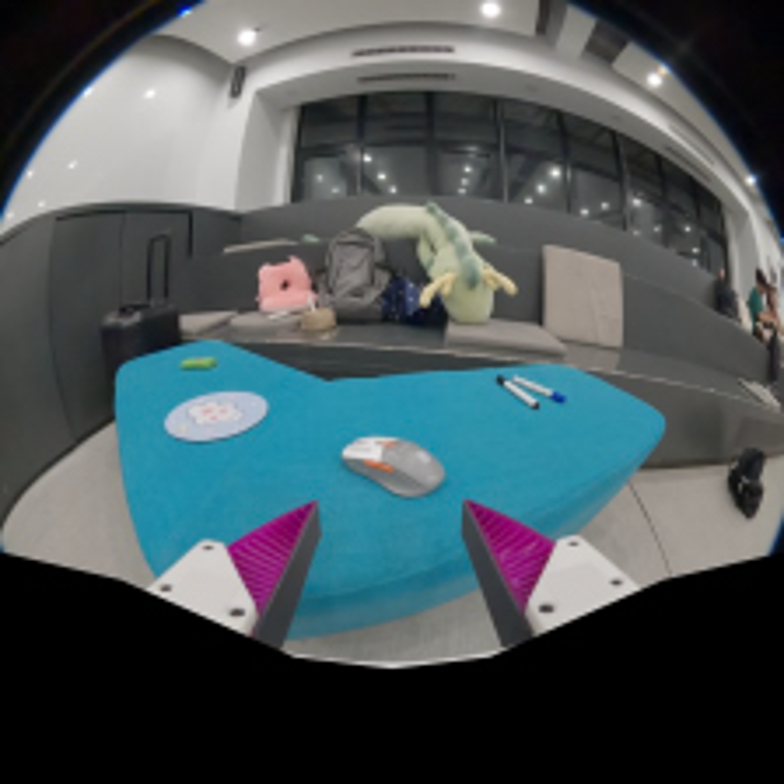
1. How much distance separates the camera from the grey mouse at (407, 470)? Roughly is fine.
Around 33 cm.
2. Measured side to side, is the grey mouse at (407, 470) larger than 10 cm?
No.
